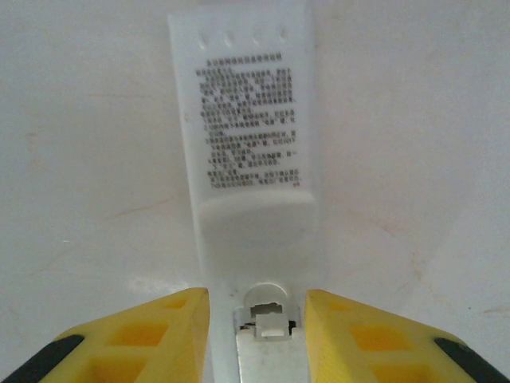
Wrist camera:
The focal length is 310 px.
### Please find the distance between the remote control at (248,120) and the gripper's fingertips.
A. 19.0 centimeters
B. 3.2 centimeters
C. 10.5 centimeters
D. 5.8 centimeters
D

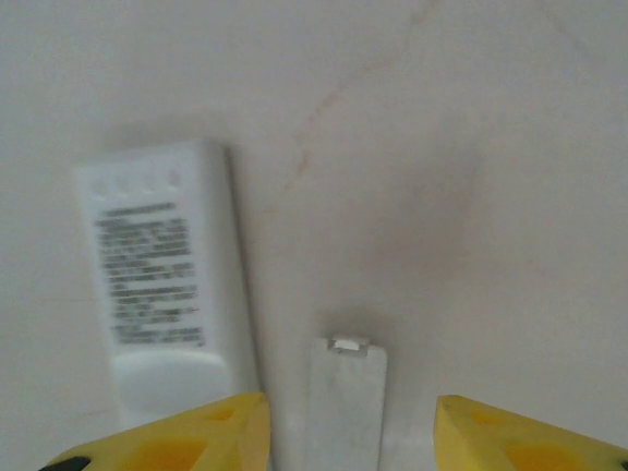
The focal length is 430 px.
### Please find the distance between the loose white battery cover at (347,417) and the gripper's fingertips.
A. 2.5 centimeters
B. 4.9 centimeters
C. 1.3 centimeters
B

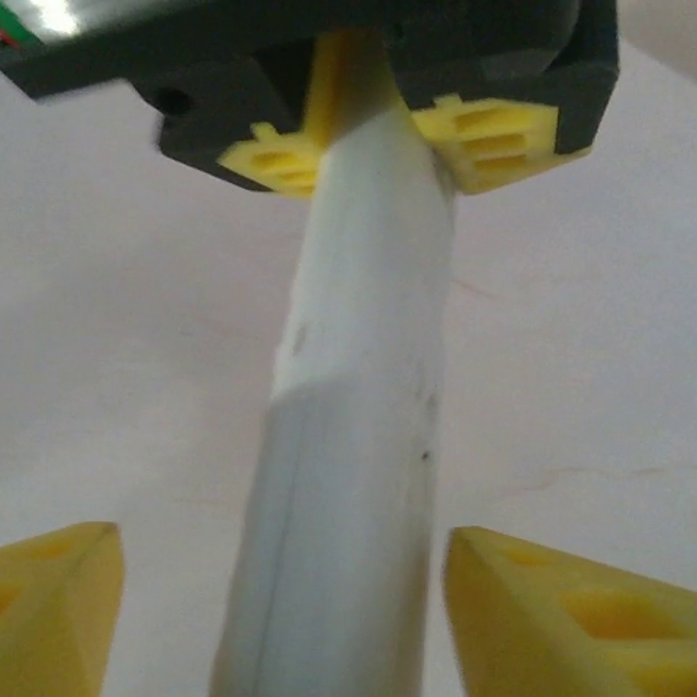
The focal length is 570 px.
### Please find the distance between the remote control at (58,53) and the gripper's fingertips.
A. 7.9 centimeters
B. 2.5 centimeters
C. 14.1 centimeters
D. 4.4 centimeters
A

